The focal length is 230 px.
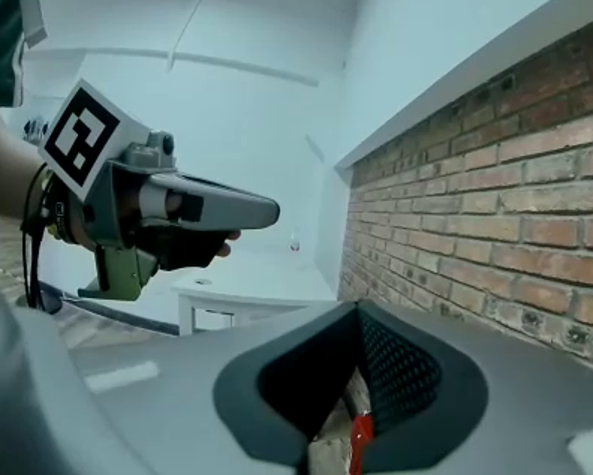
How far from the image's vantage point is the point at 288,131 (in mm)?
1566

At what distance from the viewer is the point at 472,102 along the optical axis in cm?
40.7

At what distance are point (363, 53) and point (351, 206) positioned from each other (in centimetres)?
99.0

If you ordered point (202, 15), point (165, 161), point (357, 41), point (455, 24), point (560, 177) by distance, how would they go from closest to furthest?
point (165, 161), point (560, 177), point (455, 24), point (357, 41), point (202, 15)

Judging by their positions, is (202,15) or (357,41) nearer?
(357,41)

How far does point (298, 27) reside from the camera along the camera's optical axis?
1.436 metres

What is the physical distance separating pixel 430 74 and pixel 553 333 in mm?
628

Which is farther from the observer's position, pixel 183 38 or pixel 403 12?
pixel 183 38

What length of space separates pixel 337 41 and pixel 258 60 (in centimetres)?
70.1

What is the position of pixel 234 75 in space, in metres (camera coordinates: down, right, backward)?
(-1.200, -0.549, -1.507)

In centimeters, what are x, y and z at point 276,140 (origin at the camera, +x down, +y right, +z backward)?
(-69.5, -17.0, -157.3)

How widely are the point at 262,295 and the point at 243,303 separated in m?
0.074

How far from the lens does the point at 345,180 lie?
1534 mm

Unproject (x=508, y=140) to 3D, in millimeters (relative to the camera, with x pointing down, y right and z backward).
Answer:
(-196, 443, -311)

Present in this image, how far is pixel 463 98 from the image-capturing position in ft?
1.440

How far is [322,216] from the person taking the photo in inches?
61.91

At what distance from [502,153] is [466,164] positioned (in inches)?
4.62

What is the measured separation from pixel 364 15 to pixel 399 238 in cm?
160.1

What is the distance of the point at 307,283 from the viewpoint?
1028mm

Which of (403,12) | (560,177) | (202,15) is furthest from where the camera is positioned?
(202,15)

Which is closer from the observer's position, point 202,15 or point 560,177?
point 560,177

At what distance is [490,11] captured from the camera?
0.592 ft

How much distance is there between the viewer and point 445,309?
0.513 metres
